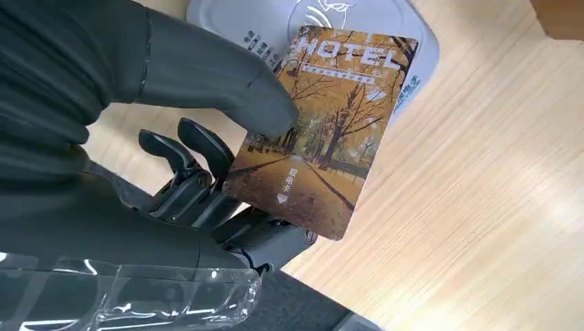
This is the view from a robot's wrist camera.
Question: How far does point (379, 185) lie from the point of view of this shot?
Answer: about 21.9 cm

